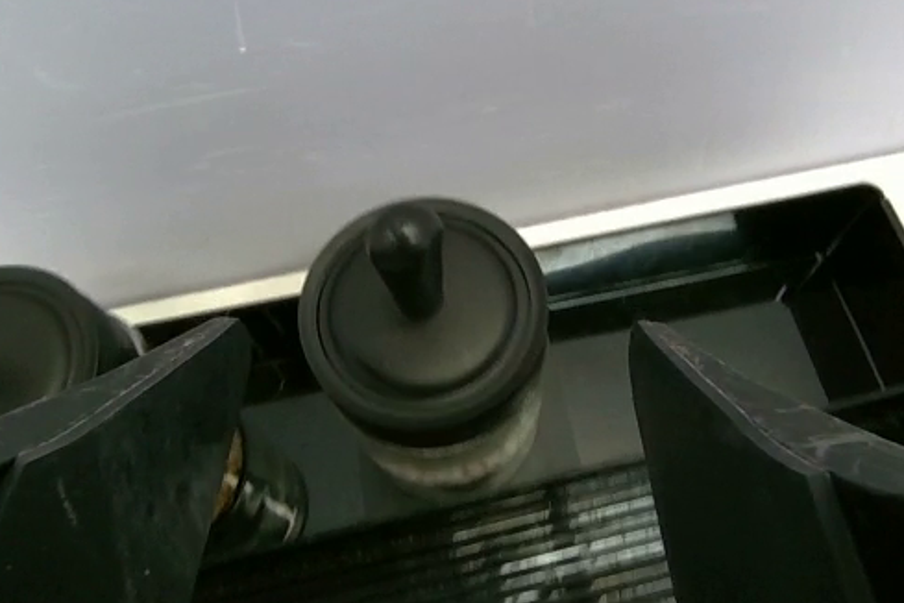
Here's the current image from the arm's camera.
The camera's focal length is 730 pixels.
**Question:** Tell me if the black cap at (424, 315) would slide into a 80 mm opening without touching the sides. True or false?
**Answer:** True.

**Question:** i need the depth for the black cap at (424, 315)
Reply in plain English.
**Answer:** 172 mm from the camera.

